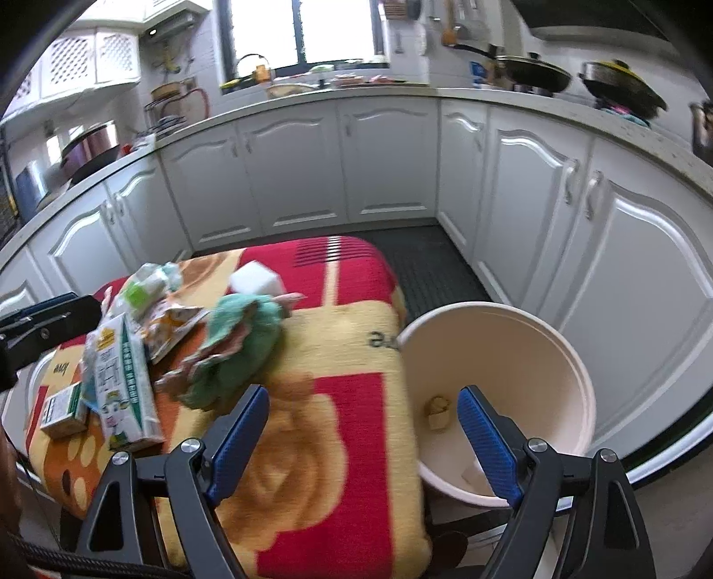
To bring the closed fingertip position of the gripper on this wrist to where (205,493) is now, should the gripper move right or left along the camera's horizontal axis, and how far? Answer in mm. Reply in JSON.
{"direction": "left", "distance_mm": 43}

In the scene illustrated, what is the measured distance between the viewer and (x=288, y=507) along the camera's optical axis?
0.471 ft

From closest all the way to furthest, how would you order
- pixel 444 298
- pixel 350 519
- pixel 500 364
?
pixel 350 519 → pixel 500 364 → pixel 444 298

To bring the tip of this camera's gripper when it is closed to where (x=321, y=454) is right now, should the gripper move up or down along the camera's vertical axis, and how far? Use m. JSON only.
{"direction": "down", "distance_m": 0.057}

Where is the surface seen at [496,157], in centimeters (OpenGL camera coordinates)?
(42.6, 49.2, -67.1)

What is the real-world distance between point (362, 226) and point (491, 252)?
2.409 ft

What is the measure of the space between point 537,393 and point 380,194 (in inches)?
46.81

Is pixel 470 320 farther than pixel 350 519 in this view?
Yes

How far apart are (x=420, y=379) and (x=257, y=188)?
119.5 centimetres

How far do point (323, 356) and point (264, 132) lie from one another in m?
1.200

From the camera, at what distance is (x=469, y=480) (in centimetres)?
38.2

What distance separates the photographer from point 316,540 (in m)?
0.127

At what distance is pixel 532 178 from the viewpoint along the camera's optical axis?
537mm

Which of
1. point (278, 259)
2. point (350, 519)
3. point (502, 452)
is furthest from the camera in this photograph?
point (278, 259)

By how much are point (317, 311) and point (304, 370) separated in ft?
0.226

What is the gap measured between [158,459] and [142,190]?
1.346m

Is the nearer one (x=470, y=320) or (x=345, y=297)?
(x=345, y=297)

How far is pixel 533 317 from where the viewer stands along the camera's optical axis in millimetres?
324

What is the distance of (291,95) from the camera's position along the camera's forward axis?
3.078ft

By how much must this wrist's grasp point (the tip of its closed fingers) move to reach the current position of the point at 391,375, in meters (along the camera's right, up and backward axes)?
(0.024, -0.010, -0.086)

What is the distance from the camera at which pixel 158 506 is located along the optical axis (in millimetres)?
131

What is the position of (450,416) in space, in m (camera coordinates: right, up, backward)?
(0.168, -0.182, -0.463)

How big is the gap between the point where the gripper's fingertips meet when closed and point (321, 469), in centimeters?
7.8

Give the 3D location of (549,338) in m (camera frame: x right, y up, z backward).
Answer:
(0.257, -0.029, -0.308)

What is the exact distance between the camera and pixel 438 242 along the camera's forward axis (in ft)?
4.183

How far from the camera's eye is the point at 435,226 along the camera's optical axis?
4.581 ft

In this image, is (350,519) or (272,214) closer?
(350,519)
